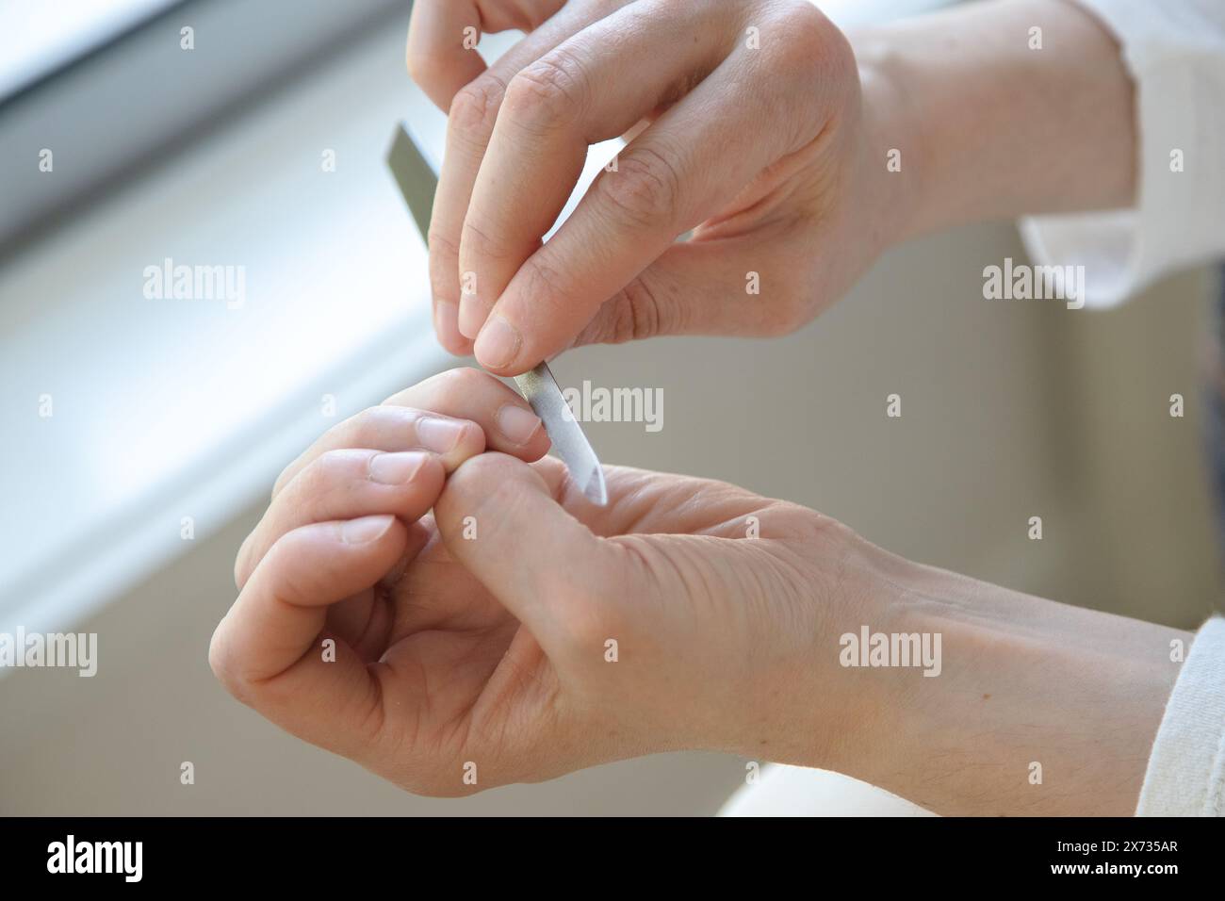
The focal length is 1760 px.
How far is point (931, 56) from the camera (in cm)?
57.1
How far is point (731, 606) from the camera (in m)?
0.408
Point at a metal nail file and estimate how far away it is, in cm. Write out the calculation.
Position in the image: (538, 378)
Opposite edges: (395, 135), (604, 502)
Span in the image = sqrt((604 - 395)^2 + (502 - 135)^2) = 422 px
Real span ≈ 10.5 cm
Depth = focal length * real span / span in the image = 1760 * 10.5 / 422 = 43.8 cm
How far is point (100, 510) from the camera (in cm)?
52.5
